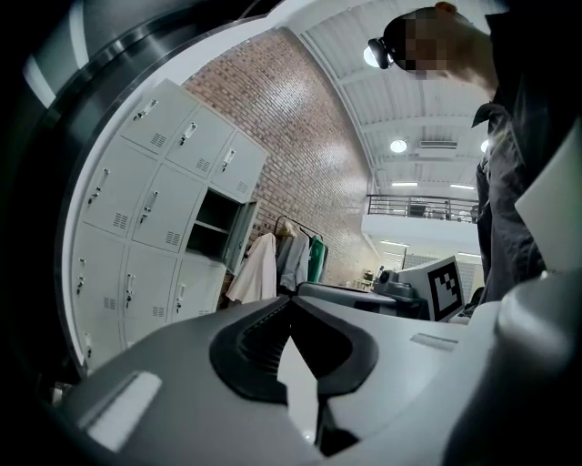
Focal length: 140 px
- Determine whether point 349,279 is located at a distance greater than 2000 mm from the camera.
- Yep.
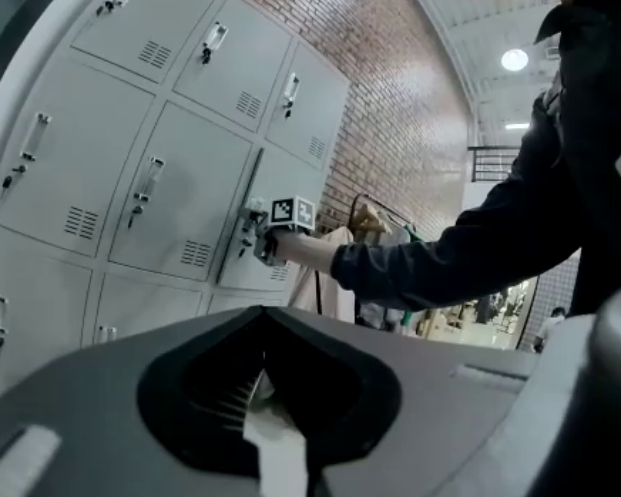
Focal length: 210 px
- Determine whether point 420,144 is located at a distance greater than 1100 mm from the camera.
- Yep.
